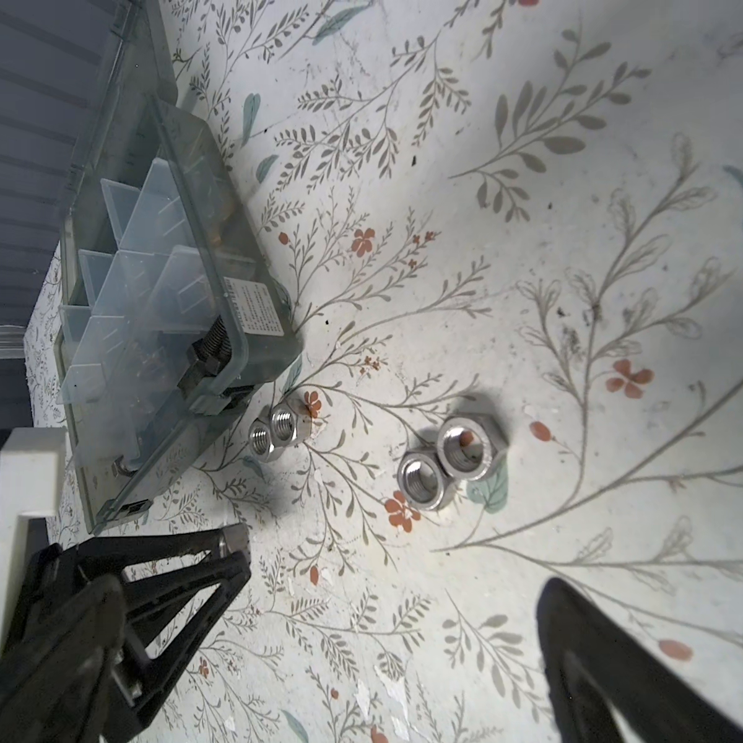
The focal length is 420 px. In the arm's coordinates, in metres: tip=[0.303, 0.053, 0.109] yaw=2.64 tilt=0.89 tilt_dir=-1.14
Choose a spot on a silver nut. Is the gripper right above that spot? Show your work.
Silver nut: at (470, 444)
Spot straight below the gripper: (503, 498)
Gap right in the image ≈ -0.014 m
Gap up in the image ≈ 0.019 m
Image right, in the arm's axes = (cos(yaw), sin(yaw)) = (cos(2.64), sin(2.64)) = (-0.877, 0.481)
Image up, in the arm's axes = (-sin(yaw), cos(yaw)) = (-0.481, -0.877)
Move = gap right × image right + gap up × image up = -0.014 × (-0.877, 0.481) + 0.019 × (-0.481, -0.877) = (0.003, -0.023) m
Target = tip + move = (0.303, 0.053) + (0.003, -0.023) = (0.306, 0.030) m
Distance to move = √(0.003² + (-0.023)²) = 0.023 m
Lined up (within 0.02 m)? 0.023 ≥ 0.02, so no
